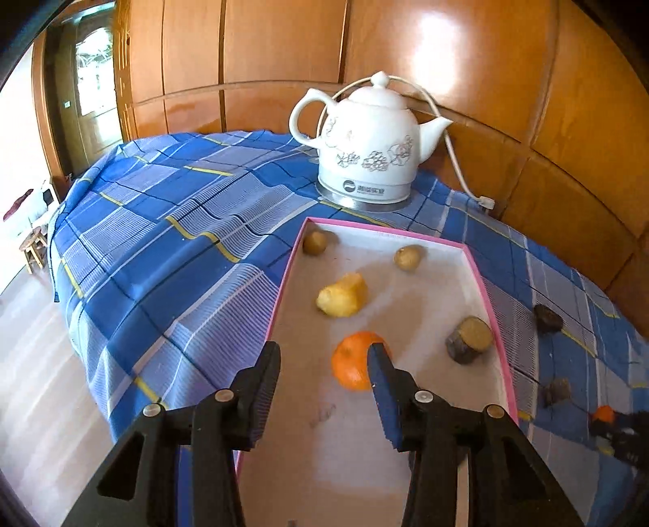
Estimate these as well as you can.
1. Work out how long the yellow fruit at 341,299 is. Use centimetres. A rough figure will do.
4
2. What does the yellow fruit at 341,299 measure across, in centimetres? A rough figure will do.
3
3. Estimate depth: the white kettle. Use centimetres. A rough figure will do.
28
